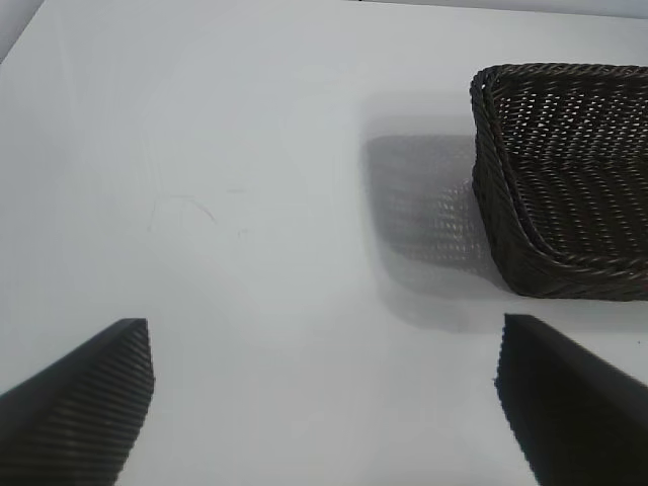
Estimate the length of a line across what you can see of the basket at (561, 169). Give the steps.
Physical span ≈ 18.9 cm
Opposite edges: (559, 64), (559, 297)
Span in pixels = 297 - 64 = 233 px
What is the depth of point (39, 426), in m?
0.072
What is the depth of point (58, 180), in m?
0.447
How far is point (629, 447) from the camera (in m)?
0.085
